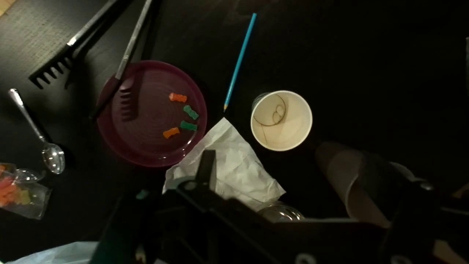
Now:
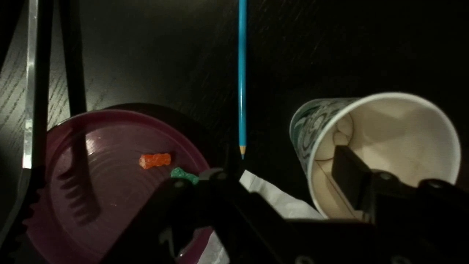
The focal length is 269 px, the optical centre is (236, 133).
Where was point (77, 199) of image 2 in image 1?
[127, 105]
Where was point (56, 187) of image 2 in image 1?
[118, 96]
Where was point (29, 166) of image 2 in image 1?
[119, 78]
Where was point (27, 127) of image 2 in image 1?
[124, 58]
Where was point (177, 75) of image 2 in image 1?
[203, 56]
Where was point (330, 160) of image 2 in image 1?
[268, 126]
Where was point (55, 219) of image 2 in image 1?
[111, 113]
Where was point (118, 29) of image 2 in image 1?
[181, 24]
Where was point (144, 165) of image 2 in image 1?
[171, 98]
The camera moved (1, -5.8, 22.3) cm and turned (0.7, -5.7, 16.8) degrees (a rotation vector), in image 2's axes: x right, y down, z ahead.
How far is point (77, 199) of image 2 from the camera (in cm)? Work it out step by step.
In image 1: (127, 105)
Lens distortion: small
With the camera's turn undone = (127, 105) rotated by (-0.7, 5.7, -16.8) degrees = (154, 137)
Shift in x = 154 − 77 = 77 px
Pixels from centre = 154 − 236 = -82 px
Depth = (focal length × move right − pixels from centre × move ahead) / shift = (269 × 1 − (-82) × 22.3) / 77 = (269 − (-1828.6)) / 77 = 2097.6 / 77 = 27.2 cm
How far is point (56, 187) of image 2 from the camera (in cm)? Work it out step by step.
In image 1: (118, 96)
Lens distortion: small
With the camera's turn undone = (118, 96) rotated by (-0.7, 5.7, -16.8) degrees = (144, 131)
Shift in x = 144 − 56 = 88 px
Pixels from centre = 144 − 236 = -92 px
Depth = (focal length × move right − pixels from centre × move ahead) / shift = (269 × 1 − (-92) × 22.3) / 88 = (269 − (-2051.6)) / 88 = 2320.6 / 88 = 26.4 cm
